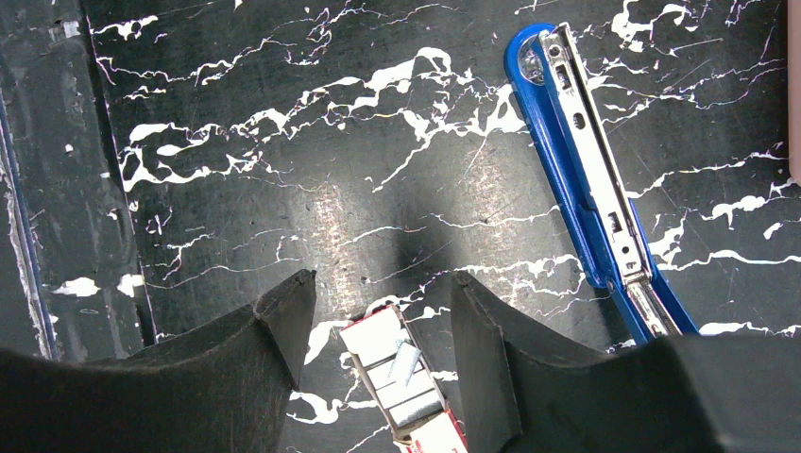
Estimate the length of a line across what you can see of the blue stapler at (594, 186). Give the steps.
Actual size ~ 3.4 cm
Edge pixels: (559, 202), (619, 176)
Size in pixels = sqrt((619 - 559)**2 + (202 - 176)**2) = 65 px
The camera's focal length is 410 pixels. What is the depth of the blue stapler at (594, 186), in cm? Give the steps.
Distance = focal length * actual size / size in pixels = 410 * 3.4 / 65 = 21.4 cm
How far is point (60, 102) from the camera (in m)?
0.259
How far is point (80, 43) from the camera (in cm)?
25.6
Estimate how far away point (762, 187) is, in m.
0.229
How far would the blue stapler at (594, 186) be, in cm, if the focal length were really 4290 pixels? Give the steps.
Distance = focal length * actual size / size in pixels = 4290 * 3.4 / 65 = 224.4 cm
